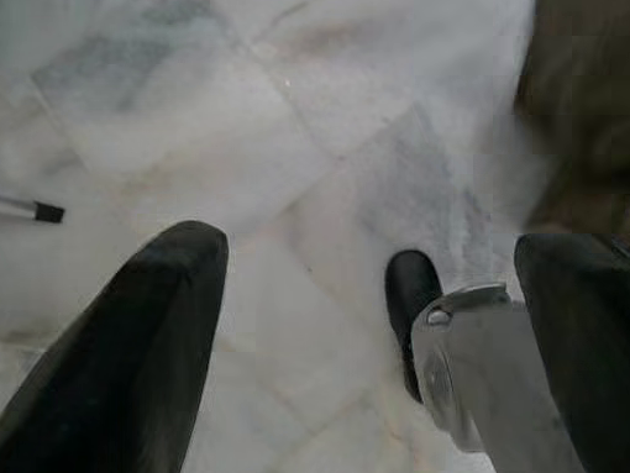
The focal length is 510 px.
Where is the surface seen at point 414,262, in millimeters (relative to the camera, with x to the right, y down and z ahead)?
(125, 32, 628)

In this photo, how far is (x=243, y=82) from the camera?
661mm

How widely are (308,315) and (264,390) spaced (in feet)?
0.361

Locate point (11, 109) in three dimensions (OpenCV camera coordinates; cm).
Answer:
(-40.6, -17.1, 68.5)

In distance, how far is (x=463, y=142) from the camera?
0.643 meters

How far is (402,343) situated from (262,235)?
22.3cm

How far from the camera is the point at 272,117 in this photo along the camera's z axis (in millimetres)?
658

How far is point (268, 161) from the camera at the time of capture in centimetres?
65.7

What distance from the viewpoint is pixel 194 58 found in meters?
0.665

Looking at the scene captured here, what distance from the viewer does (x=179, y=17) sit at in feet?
2.191

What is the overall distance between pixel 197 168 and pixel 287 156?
11.9 cm

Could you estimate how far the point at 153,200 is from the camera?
2.184 ft

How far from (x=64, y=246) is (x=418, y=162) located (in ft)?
1.554

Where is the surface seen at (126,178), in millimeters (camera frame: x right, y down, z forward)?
(-246, -77, 669)

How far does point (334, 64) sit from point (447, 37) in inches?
6.08

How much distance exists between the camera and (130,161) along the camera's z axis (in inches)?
26.34

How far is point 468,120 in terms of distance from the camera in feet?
2.109
